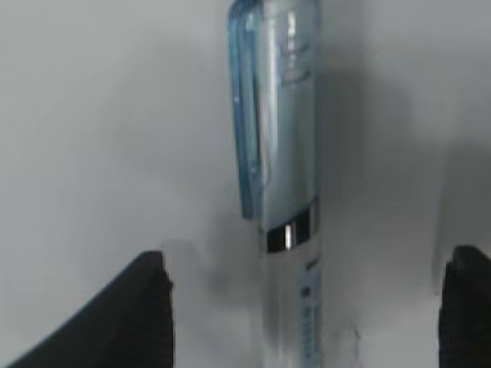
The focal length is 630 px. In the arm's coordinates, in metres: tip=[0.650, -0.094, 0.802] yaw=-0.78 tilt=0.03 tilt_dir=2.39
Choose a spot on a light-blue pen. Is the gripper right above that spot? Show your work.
Light-blue pen: at (287, 225)
Spot straight below the gripper: (302, 267)
Error right in the image ≈ -0.003 m
Error up in the image ≈ 0.011 m
Image right, in the arm's axes = (cos(yaw), sin(yaw)) = (cos(-0.78), sin(-0.78)) = (0.711, -0.703)
Image up, in the arm's axes = (-sin(yaw), cos(yaw)) = (0.703, 0.711)
Move = error right × image right + error up × image up = -0.003 × (0.711, -0.703) + 0.011 × (0.703, 0.711) = (0.006, 0.010) m
Goal = tip + move = (0.650, -0.094) + (0.006, 0.010) = (0.656, -0.084) m
Length of the move = √(0.006² + 0.010²) = 0.012 m
Lined up (within 0.02 m)? 0.012 < 0.02, so yes
